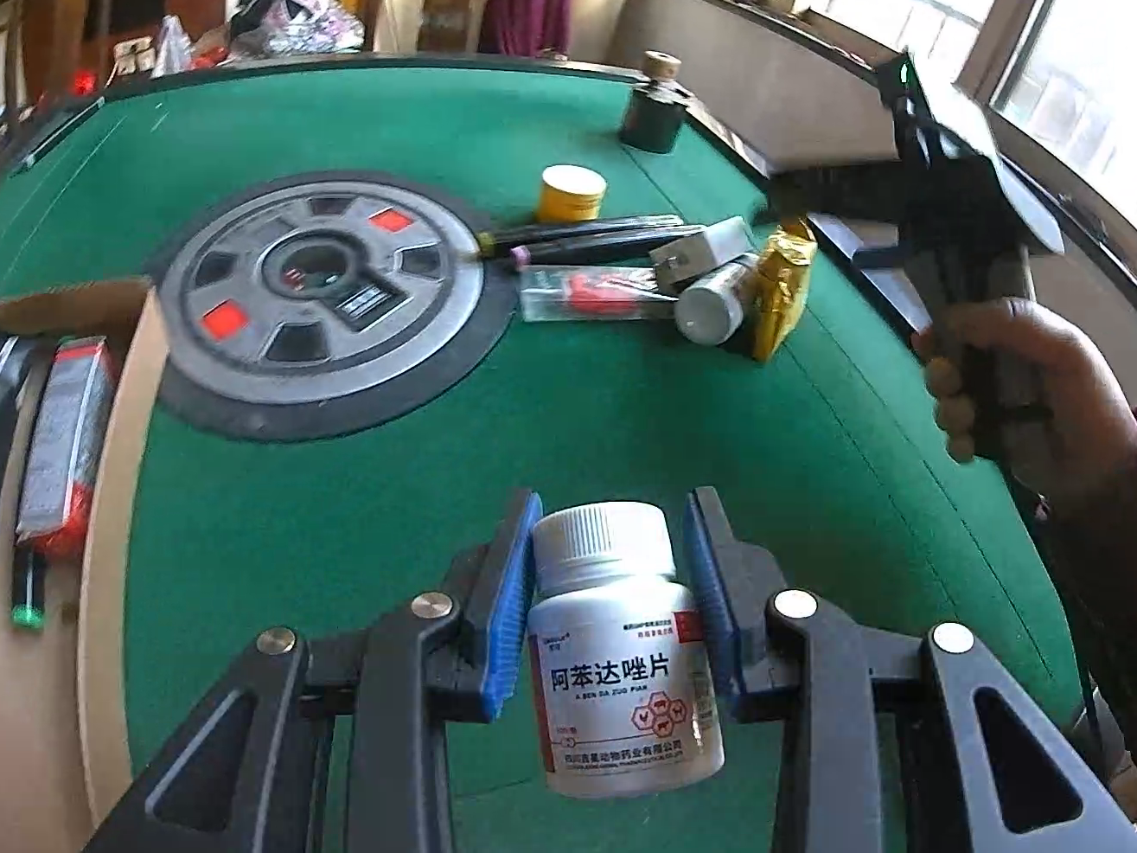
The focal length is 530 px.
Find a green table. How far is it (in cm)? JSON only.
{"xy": [460, 475], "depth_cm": 20.2}
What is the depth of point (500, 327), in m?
0.264
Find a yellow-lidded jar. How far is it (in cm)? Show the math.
Pixel: (572, 194)
Opposite edges: (540, 190), (602, 202)
Size in pixels = sqrt((602 - 540)**2 + (202 - 190)**2) = 63 px
True size ~ 4.0 cm
Distance from the camera = focal length * true size / size in pixels = 530 * 4.0 / 63 = 33.7 cm
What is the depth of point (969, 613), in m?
0.208
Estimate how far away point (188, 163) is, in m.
0.297
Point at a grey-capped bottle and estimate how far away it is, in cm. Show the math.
Pixel: (712, 306)
Opposite edges: (680, 333), (752, 284)
Size in pixels = sqrt((752 - 680)**2 + (333 - 284)**2) = 87 px
True size ~ 4.9 cm
Distance from the camera = focal length * true size / size in pixels = 530 * 4.9 / 87 = 29.9 cm
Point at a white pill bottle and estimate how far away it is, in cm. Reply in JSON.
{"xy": [620, 648], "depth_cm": 7.7}
